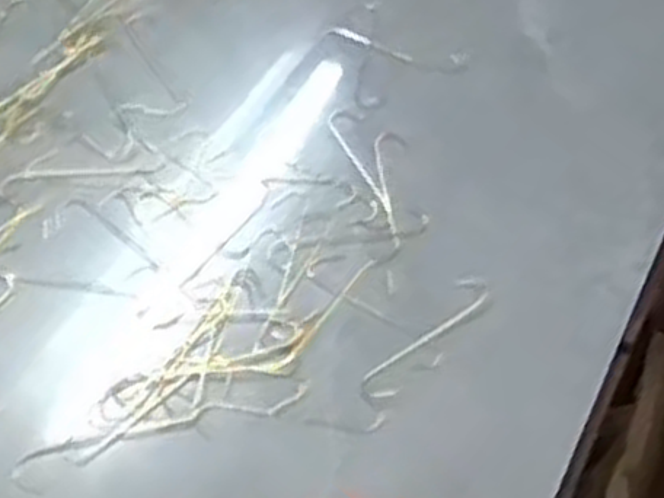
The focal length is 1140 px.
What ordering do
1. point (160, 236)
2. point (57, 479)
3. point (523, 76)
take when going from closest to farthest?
point (57, 479), point (160, 236), point (523, 76)

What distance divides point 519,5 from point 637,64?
0.063m

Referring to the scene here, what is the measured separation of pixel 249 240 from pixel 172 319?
4.4cm

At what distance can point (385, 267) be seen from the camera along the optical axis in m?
0.440

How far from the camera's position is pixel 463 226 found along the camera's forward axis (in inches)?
17.90

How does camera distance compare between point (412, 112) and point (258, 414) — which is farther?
point (412, 112)

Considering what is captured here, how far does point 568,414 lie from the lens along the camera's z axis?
41.0 cm

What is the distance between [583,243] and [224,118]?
15.9 centimetres

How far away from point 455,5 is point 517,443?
0.224 m

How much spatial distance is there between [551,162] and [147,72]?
18.2cm

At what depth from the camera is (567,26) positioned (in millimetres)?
517

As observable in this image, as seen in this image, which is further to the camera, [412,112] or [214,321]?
[412,112]

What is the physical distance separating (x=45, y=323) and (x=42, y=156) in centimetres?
8.3

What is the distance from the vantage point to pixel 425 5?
0.531m

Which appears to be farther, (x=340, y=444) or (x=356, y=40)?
(x=356, y=40)

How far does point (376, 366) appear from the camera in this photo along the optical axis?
41.2cm

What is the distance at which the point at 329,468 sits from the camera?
0.392 m

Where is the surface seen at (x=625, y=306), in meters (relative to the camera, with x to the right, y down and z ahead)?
(0.112, 0.022, 0.433)

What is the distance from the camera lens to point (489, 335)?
42.5cm

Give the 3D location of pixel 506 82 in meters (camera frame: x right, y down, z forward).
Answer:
(0.077, -0.073, 0.497)

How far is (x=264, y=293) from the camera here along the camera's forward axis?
1.426 ft

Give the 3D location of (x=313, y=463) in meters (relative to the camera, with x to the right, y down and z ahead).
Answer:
(-0.006, 0.072, 0.393)

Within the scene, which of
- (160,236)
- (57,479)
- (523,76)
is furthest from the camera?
(523,76)
